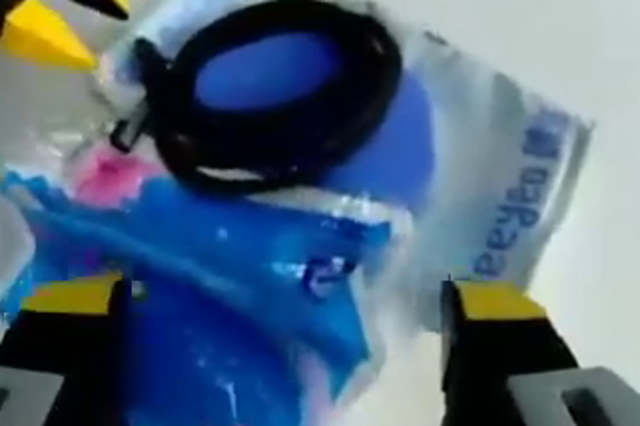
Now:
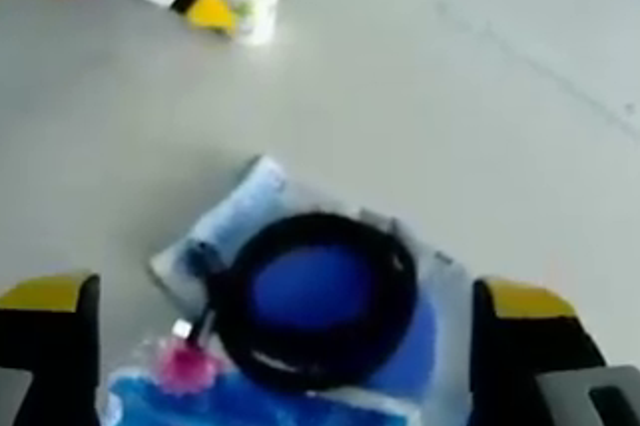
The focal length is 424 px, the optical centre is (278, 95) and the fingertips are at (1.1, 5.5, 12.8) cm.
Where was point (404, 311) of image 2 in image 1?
[386, 92]
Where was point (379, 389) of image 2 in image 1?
[355, 192]
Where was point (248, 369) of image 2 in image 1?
[185, 177]
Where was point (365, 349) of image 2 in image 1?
[334, 138]
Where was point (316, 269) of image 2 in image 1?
[273, 56]
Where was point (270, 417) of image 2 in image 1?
[209, 233]
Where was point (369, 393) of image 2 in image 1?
[341, 196]
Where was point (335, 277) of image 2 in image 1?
[297, 60]
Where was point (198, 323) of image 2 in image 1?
[126, 120]
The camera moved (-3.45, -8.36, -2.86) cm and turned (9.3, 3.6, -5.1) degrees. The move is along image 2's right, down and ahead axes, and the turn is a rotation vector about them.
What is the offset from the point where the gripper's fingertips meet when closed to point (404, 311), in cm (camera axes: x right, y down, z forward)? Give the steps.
Same point in image 1: (386, 92)
Lens distortion: too large to triangulate
Estimated depth ≈ 18.8 cm
Right of the camera ≈ 6.4 cm
Down from the camera ≈ 11.0 cm
From the fingertips = (right, down, depth) − fingertips = (6.4, 11.0, 18.8) − (1.1, 5.5, 12.8) = (5.3, 5.5, 6.0) cm
Is that point where the fingertips would close? no
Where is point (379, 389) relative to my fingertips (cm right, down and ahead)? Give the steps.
Same point in image 1: (355, 192)
Lens distortion: too large to triangulate
Estimated depth ≈ 16.4 cm
Right of the camera ≈ 4.9 cm
Down from the camera ≈ 14.2 cm
From the fingertips = (right, down, depth) − fingertips = (4.9, 14.2, 16.4) − (1.1, 5.5, 12.8) = (3.8, 8.7, 3.6) cm
Is that point where the fingertips would close? no
